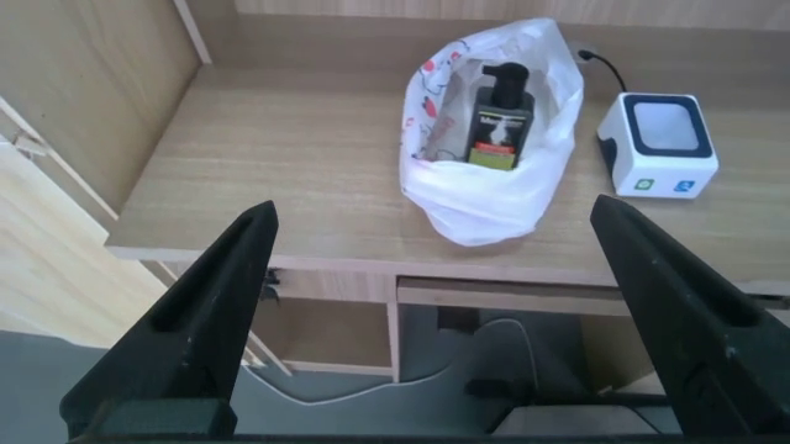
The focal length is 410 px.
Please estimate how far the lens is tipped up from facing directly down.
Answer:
35 degrees.
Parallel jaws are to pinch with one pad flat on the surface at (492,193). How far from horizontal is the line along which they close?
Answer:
12 degrees.
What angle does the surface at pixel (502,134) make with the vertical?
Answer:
0 degrees.
